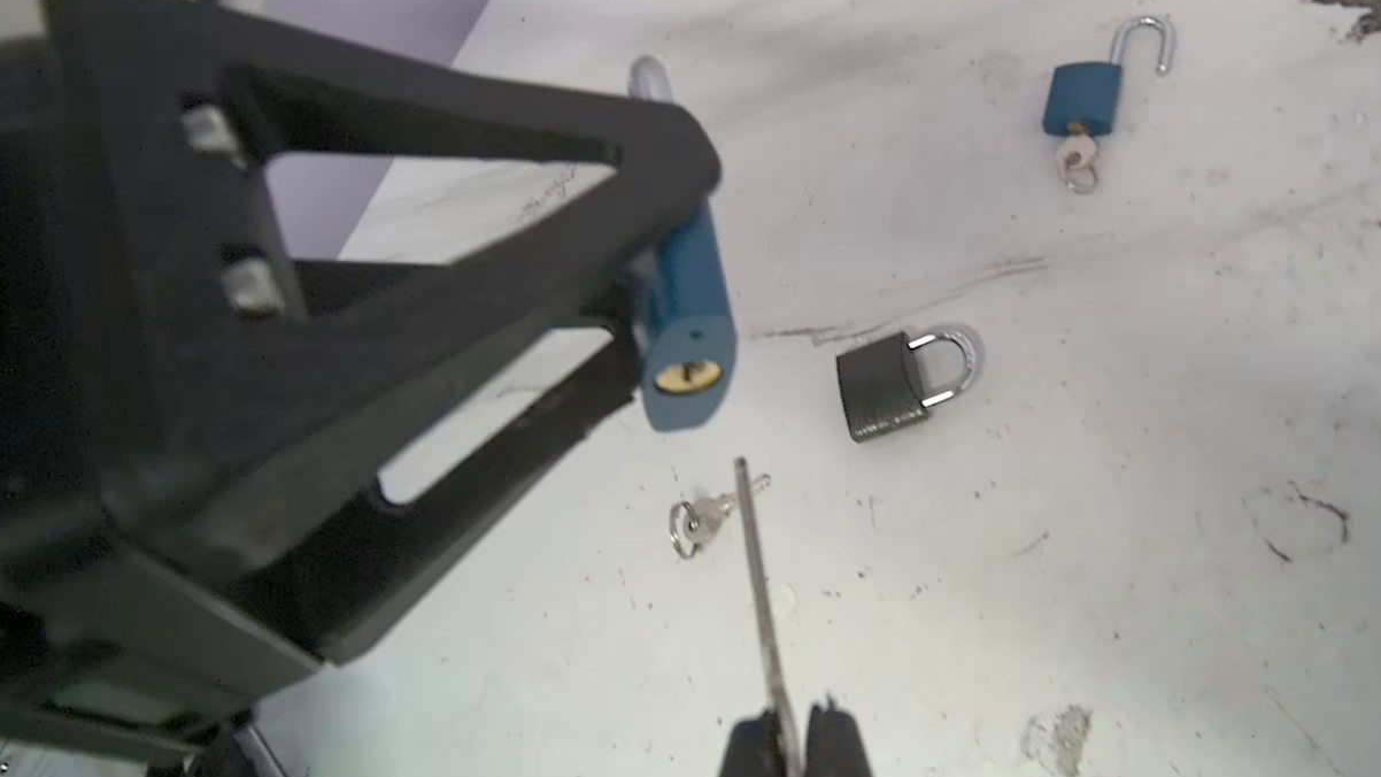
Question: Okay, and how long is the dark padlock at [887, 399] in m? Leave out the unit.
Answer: 0.051

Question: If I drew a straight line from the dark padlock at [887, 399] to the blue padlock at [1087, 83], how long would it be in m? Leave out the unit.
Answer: 0.134

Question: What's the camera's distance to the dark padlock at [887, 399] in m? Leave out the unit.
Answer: 0.276

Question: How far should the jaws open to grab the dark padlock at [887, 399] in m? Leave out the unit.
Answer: 0.031

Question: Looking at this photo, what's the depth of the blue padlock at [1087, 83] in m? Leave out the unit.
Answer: 0.291

